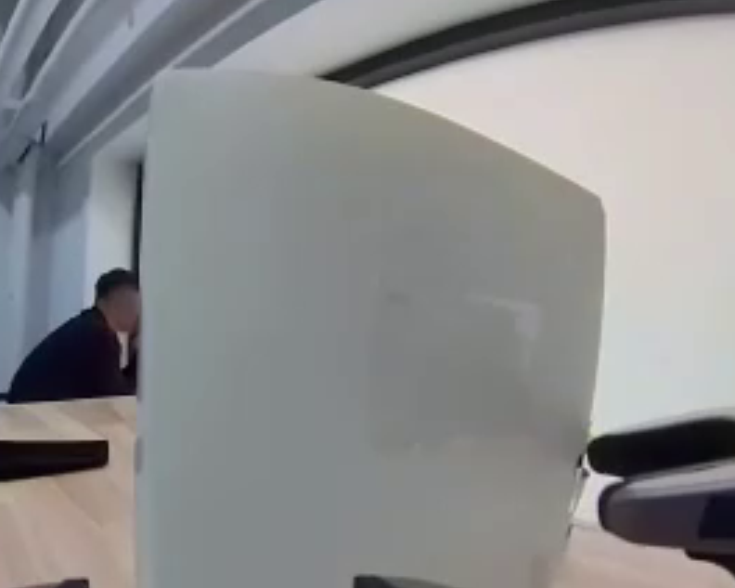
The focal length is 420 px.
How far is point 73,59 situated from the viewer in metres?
1.274

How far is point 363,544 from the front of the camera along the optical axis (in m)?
0.138

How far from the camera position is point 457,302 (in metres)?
0.164

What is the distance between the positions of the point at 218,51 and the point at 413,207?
1.359 metres

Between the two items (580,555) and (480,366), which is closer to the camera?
(480,366)

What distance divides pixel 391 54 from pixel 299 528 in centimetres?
133.6

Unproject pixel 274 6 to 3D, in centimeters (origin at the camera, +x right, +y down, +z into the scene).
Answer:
(-20.3, -80.4, 108.3)

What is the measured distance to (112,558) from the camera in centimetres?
30.3

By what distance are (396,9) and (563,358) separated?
1108mm

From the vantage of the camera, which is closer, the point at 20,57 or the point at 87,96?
the point at 20,57

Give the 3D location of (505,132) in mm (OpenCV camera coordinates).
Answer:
(352, -400, 1090)

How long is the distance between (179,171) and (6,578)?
395 millimetres

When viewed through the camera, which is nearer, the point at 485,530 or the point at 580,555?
the point at 485,530

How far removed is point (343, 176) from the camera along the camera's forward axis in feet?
0.446

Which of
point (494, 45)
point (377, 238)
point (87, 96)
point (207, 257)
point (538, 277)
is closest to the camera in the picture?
point (207, 257)

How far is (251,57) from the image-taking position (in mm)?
1190

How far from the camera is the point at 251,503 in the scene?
0.111 m

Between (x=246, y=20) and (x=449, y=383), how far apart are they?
4.429ft

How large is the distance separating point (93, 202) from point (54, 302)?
0.681 m

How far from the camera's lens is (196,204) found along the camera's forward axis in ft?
0.360

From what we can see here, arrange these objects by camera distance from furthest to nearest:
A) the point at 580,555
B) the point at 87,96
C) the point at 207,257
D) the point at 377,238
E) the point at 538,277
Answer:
the point at 87,96, the point at 580,555, the point at 538,277, the point at 377,238, the point at 207,257

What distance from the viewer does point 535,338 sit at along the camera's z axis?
0.197m

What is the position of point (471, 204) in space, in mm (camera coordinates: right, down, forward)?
(40, -34, 171)
